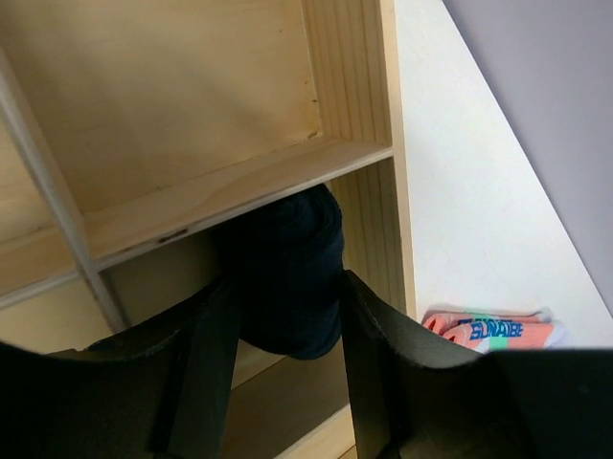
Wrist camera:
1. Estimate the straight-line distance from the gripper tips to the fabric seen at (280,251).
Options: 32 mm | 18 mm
18 mm
